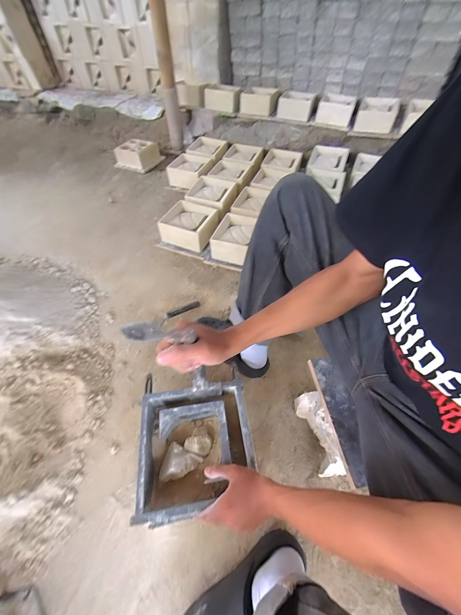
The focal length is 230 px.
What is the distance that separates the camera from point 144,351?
771 millimetres

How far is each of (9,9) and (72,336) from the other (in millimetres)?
2095

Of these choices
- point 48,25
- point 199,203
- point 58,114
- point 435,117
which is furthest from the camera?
point 58,114

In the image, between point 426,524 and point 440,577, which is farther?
point 426,524

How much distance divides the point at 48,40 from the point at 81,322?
2.110 meters

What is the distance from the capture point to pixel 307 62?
166.4cm

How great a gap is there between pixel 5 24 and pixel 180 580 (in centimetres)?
281.1

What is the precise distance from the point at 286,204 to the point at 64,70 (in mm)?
2536

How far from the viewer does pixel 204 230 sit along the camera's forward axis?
1.031 metres

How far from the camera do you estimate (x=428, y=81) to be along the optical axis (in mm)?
1425

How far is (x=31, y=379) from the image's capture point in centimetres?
65.9

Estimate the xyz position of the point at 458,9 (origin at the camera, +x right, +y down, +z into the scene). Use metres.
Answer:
(1.211, -1.584, 1.240)

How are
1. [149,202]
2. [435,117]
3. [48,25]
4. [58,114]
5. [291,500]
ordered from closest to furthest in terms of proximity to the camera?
[435,117] < [291,500] < [149,202] < [48,25] < [58,114]

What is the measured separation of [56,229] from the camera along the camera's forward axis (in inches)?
44.08

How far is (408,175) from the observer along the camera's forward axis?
0.788ft

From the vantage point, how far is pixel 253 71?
6.101 ft

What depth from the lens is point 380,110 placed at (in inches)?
58.84

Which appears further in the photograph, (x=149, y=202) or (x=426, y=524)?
(x=149, y=202)

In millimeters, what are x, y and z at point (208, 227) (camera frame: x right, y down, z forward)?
(-98, -356, 1043)

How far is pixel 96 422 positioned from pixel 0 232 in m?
1.017

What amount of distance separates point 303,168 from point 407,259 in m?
1.655

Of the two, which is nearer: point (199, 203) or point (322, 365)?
point (322, 365)

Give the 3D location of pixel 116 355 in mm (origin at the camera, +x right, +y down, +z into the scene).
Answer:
(-377, 159, 773)
